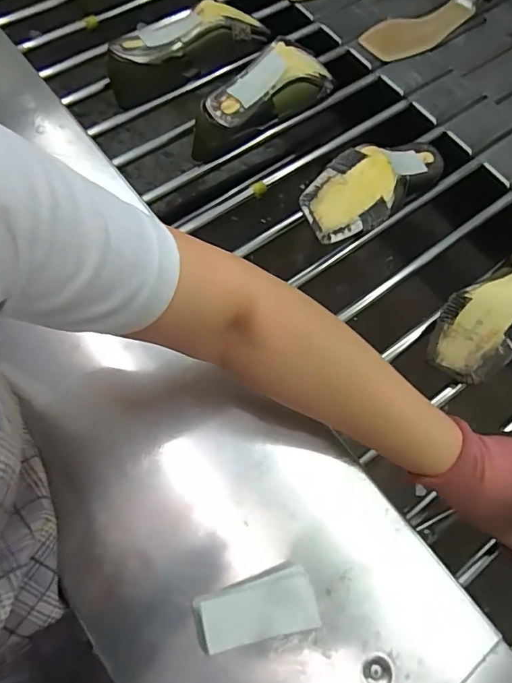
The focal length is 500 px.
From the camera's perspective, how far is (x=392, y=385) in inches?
14.93

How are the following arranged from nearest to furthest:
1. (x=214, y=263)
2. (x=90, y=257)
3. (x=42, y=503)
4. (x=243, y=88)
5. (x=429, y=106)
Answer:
(x=90, y=257)
(x=214, y=263)
(x=42, y=503)
(x=243, y=88)
(x=429, y=106)

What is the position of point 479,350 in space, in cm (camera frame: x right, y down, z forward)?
(22.2, 0.9, 49.8)

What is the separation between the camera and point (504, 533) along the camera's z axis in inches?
15.77

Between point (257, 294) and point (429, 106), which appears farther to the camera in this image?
point (429, 106)

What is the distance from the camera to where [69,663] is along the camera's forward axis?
1.649ft

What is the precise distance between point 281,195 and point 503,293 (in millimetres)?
422

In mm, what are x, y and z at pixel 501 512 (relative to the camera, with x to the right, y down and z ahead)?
(187, 129, 389)

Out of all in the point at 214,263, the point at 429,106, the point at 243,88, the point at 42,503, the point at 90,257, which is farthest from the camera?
the point at 429,106

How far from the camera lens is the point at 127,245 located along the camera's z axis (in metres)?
0.27

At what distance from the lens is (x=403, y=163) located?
561mm

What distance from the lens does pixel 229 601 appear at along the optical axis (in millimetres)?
358

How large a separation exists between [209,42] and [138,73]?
10.1cm

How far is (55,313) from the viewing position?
27.1 cm

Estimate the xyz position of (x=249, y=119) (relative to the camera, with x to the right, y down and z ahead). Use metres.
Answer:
(-0.008, -0.269, 0.590)

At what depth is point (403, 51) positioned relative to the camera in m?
0.68

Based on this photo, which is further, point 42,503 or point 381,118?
point 381,118

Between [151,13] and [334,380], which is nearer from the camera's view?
[334,380]

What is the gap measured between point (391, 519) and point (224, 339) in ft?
0.70

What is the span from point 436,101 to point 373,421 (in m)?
0.50

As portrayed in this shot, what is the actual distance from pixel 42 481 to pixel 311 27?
686mm

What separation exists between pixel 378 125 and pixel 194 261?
469mm

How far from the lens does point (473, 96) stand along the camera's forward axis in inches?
26.12
